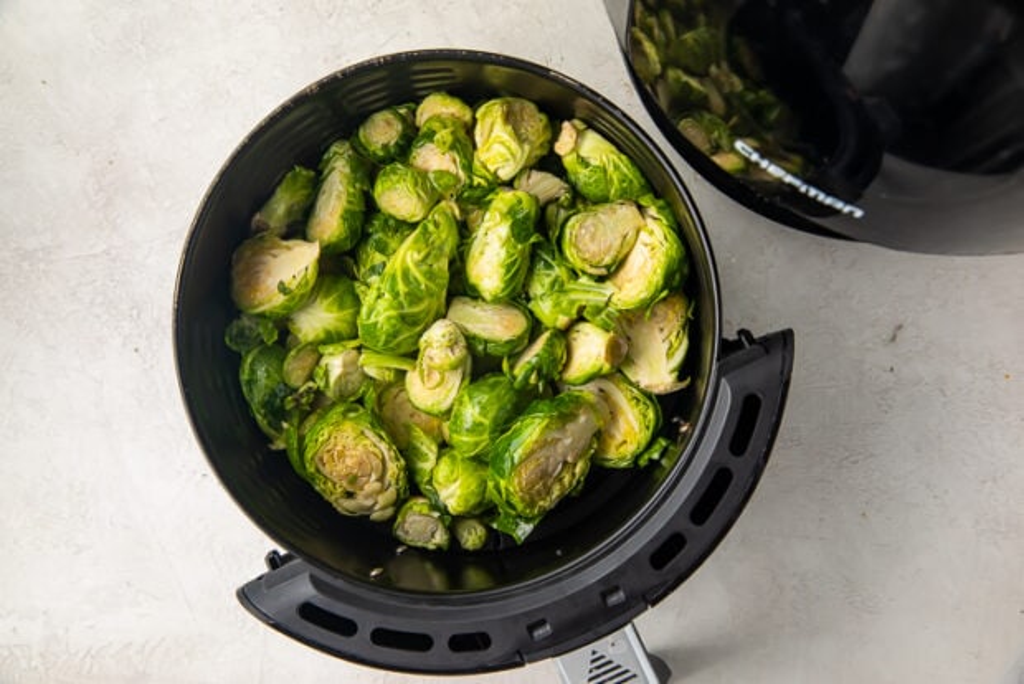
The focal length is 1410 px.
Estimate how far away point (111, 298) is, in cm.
61.7
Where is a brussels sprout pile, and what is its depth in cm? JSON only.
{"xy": [459, 318], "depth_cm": 55.4}
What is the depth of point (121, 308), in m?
0.617
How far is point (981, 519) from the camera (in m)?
0.615
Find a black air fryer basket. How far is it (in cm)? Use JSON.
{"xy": [582, 532], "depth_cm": 55.1}
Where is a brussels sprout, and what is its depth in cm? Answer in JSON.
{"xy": [412, 286], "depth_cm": 53.7}
